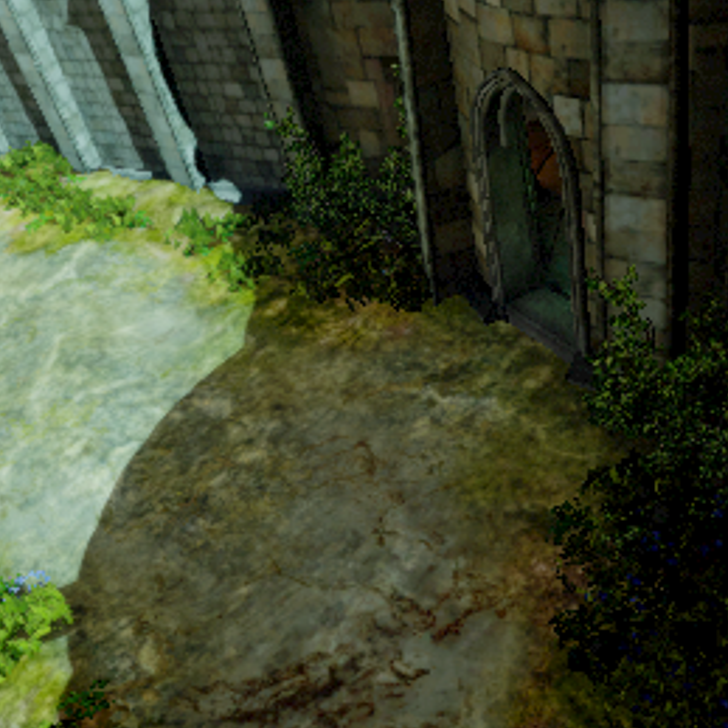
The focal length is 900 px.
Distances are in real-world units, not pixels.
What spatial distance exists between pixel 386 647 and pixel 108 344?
27.4ft

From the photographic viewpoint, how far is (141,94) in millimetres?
18633

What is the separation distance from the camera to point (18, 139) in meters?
23.5

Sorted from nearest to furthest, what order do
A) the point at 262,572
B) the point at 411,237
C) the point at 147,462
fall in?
the point at 262,572, the point at 147,462, the point at 411,237

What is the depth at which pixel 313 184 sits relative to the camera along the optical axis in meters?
16.8

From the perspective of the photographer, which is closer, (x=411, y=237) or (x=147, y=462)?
(x=147, y=462)

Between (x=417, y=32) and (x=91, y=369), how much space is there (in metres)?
7.64

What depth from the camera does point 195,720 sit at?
32.3 feet

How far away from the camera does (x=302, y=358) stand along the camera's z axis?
1456 cm

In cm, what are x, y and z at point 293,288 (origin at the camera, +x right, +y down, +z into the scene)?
(-125, -126, 1615)

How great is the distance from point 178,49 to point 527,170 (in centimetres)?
849

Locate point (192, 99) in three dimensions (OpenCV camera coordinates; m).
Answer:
(-3.42, -5.15, 18.59)

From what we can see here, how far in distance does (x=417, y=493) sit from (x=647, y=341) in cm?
345

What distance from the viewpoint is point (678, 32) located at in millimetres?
8651

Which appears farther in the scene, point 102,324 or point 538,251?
point 102,324

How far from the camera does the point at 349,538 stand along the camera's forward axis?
37.5 ft

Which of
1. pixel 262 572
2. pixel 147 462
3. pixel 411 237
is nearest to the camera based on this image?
pixel 262 572

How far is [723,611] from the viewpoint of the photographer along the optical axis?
9111 millimetres

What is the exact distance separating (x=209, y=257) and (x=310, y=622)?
9138 millimetres

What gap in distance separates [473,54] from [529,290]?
374 cm

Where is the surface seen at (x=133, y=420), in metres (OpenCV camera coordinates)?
(-3.63, 0.94, 14.12)

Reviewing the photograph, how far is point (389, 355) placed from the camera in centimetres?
1409

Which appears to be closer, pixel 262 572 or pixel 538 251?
pixel 262 572
